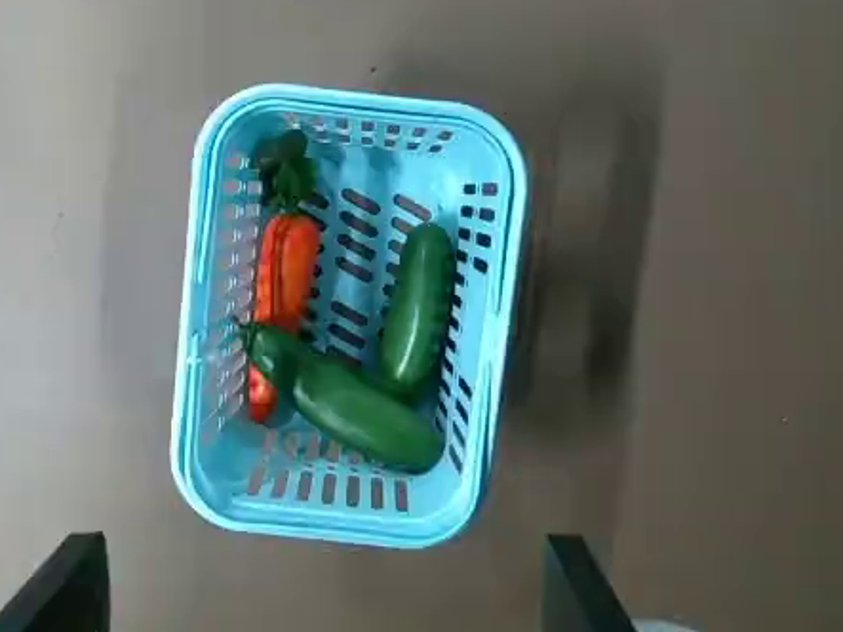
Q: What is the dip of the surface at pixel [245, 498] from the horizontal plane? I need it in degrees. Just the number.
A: 84
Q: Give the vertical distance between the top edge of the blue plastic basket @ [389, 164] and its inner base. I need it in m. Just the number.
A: 0.16
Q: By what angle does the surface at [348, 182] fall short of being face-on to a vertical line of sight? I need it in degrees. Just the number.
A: 3
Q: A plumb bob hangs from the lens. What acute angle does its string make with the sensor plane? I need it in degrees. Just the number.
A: 79
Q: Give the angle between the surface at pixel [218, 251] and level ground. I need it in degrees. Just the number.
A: 84
